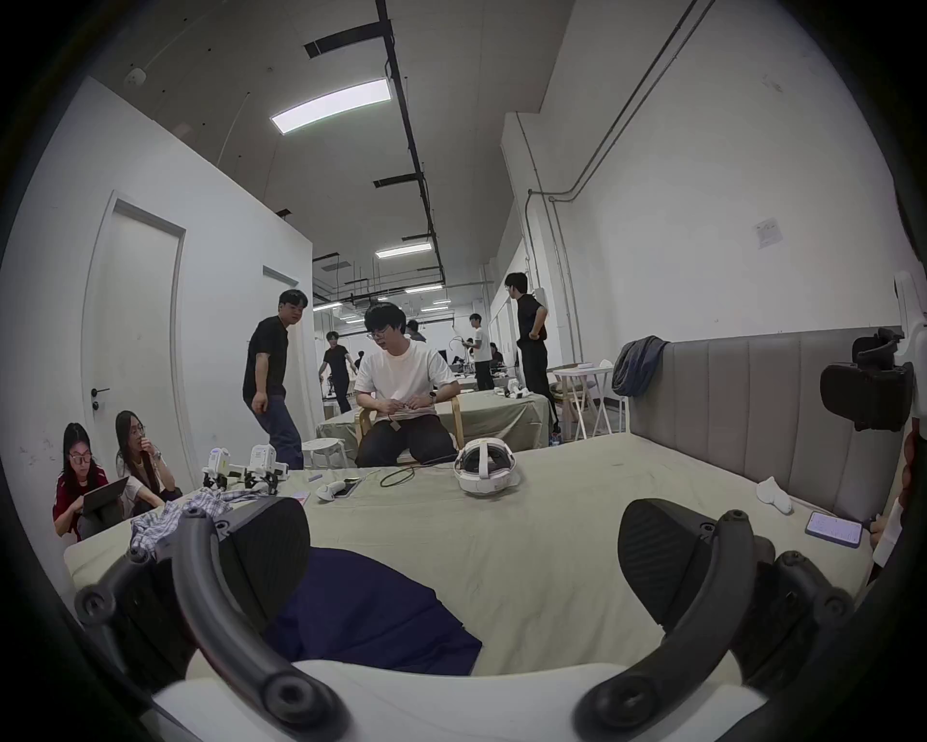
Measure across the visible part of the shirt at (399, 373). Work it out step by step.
True size ≈ 55.1 cm
Endpoints: (355, 384), (446, 362)
Size in the image = √((446 - 355)² + (384 - 362)²) = 94 px
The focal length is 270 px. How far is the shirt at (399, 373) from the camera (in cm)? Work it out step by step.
Depth = focal length · true size / size in the image = 270 · 55.1 / 94 = 158.3 cm
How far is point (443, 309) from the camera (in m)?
7.811
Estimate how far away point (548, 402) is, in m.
2.203
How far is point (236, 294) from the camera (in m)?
2.042
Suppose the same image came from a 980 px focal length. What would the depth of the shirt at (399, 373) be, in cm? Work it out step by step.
Depth = focal length · true size / size in the image = 980 · 55.1 / 94 = 574.4 cm
